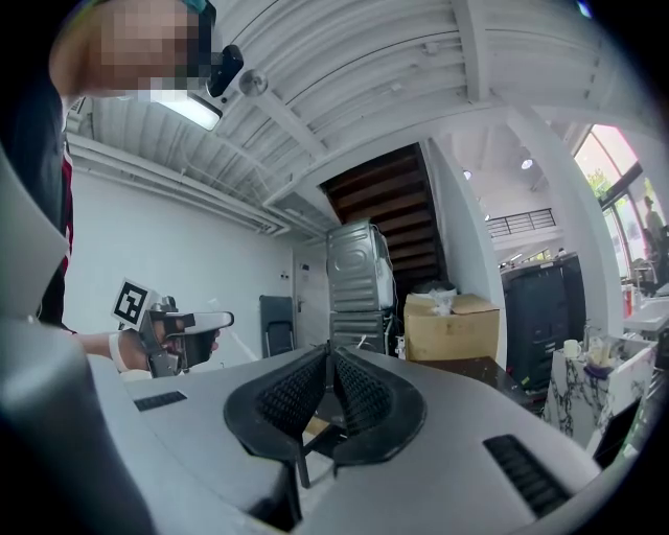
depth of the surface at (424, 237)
The depth is 83.6in.
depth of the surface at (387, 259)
The depth is 62.6in.
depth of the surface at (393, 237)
The depth is 92.7in.
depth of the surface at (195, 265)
The depth is 65.0in.
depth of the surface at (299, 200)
The depth is 93.7in.
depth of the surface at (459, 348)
The depth is 26.9in.
